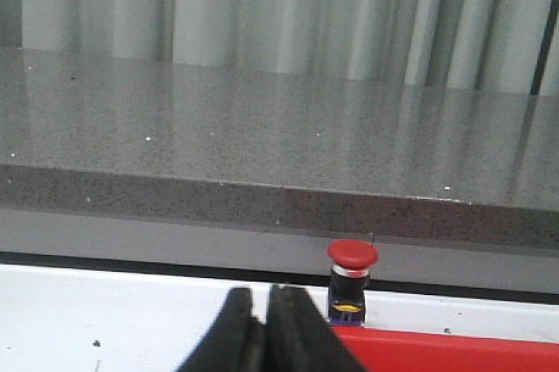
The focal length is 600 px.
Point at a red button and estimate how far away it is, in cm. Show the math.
Position in the image: (349, 254)
Edge pixels: (330, 254), (377, 254)
Span in pixels = 377 - 330 = 47 px
Physical span: about 3.6 cm
Distance = focal length * physical span / span in pixels = 600 * 3.6 / 47 = 46.0 cm
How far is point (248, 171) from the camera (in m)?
0.556
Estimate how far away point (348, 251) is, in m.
0.456
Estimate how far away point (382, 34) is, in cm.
112.3
